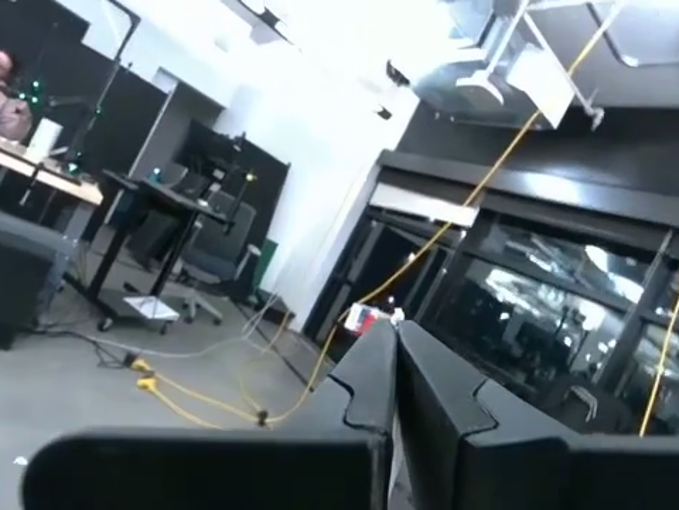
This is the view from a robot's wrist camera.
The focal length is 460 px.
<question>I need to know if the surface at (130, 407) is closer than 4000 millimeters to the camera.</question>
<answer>Yes.</answer>
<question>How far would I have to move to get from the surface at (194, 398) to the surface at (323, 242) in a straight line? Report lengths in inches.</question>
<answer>Somewhere around 117.7 inches.</answer>
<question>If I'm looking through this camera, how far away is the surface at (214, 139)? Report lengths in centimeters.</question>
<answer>Roughly 318.7 centimeters.</answer>
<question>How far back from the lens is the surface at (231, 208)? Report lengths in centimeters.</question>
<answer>Maybe 347.3 centimeters.</answer>
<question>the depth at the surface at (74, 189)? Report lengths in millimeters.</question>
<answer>The surface at (74, 189) sits about 2356 millimeters away.</answer>
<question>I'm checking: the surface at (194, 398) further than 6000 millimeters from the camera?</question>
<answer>No.</answer>
